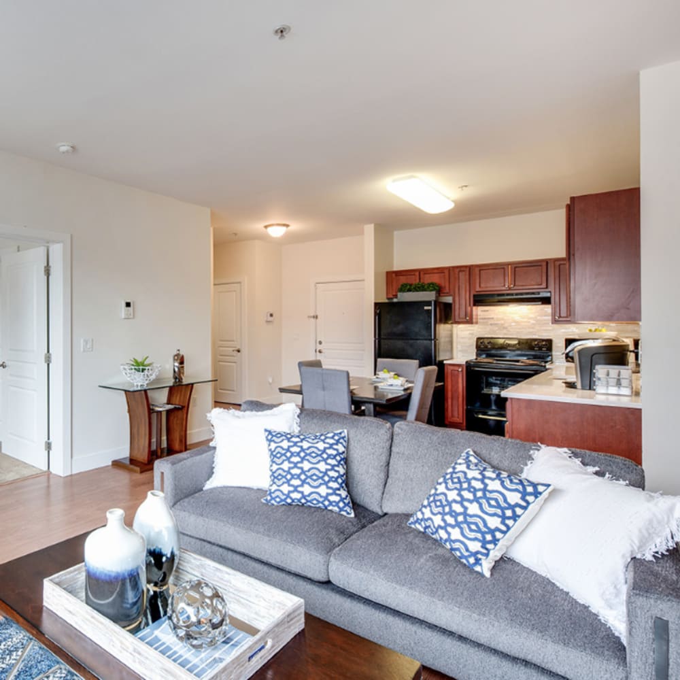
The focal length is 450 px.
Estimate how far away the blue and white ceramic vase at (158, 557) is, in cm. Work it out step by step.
Edge pixels: (148, 491), (165, 615)
Real span ≈ 36.6 cm
Span in pixels = √((165 - 148)² + (615 - 491)²) = 125 px
Depth = focal length × real span / span in pixels = 450 × 36.6 / 125 = 131.8 cm
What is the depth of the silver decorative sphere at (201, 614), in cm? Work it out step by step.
Edge pixels: (198, 578), (198, 649)
Real span ≈ 17.8 cm
Span in pixels = 649 - 578 = 71 px
Depth = focal length × real span / span in pixels = 450 × 17.8 / 71 = 112.8 cm
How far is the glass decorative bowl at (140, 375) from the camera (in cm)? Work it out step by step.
Edge pixels: (120, 369), (159, 367)
Real span ≈ 34.6 cm
Span in pixels = √((159 - 120)² + (369 - 367)²) = 39 px
Depth = focal length × real span / span in pixels = 450 × 34.6 / 39 = 399.2 cm
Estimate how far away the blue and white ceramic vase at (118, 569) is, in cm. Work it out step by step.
Edge pixels: (118, 508), (118, 625)
Real span ≈ 31.4 cm
Span in pixels = 625 - 508 = 117 px
Depth = focal length × real span / span in pixels = 450 × 31.4 / 117 = 120.8 cm
